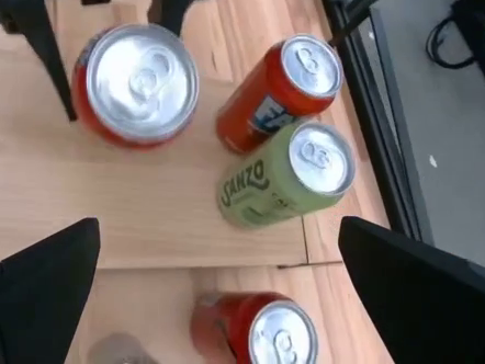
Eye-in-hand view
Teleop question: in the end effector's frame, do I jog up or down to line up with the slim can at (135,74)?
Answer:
Up
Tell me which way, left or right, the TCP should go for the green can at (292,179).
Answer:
Right
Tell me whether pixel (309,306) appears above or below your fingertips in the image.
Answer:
Below
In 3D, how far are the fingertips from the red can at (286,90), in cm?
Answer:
About 18.2 cm
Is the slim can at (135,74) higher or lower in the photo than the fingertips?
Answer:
Higher
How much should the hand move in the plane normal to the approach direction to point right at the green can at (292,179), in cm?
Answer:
Right 5.7 cm, then down 3.4 cm
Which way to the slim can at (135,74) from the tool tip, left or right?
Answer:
Left
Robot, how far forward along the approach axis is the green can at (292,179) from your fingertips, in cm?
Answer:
About 12.5 cm
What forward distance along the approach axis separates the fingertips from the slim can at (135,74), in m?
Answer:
About 0.079 m
